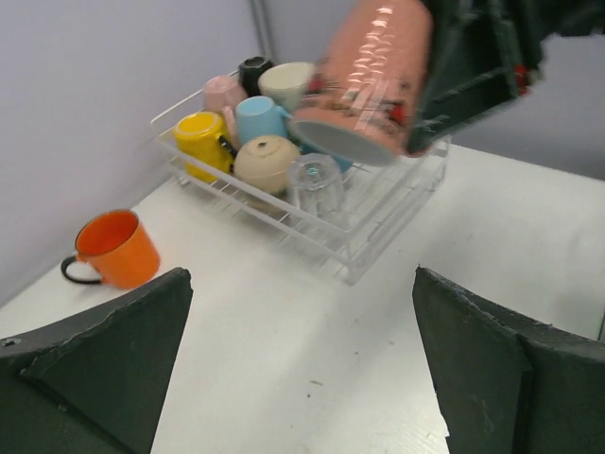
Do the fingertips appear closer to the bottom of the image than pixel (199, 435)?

No

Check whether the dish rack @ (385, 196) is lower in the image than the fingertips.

No

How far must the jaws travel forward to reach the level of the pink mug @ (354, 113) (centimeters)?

9.1 centimeters

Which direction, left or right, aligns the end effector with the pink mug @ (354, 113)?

Right

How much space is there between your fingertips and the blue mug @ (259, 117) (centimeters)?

44.6 centimeters

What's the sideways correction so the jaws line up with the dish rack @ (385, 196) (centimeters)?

11.9 centimeters right

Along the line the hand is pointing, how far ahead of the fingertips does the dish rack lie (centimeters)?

31.6 centimeters

